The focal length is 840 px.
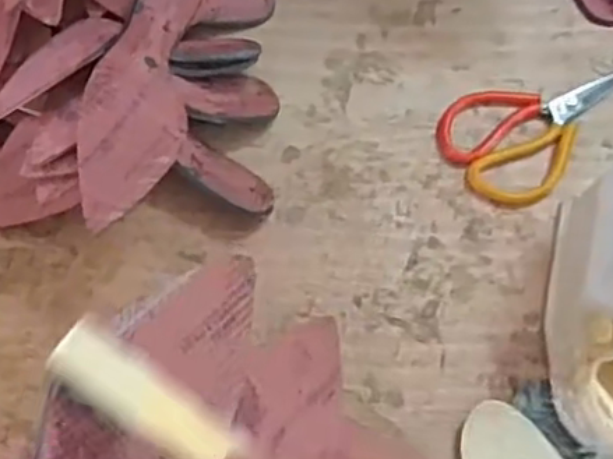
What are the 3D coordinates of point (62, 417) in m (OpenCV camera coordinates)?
(-0.098, 0.076, 0.334)

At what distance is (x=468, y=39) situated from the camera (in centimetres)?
85.7

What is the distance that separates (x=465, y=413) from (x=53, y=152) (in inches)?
14.85

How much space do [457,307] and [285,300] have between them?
0.463ft

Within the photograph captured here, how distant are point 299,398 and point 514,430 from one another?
0.558 ft

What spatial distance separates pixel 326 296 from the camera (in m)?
0.733

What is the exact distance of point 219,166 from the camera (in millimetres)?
733

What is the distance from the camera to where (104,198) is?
2.057ft

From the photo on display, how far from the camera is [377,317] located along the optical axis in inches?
28.86

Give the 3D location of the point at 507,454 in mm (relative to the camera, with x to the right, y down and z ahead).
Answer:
(141, 164, 691)

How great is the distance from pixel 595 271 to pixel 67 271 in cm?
40.9

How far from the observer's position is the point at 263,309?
0.719m

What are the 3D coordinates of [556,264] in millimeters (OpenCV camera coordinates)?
(198, 26, 767)

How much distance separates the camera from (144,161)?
0.634 meters

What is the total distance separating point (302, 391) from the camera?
0.637 m

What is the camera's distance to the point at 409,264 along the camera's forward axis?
75.7 centimetres
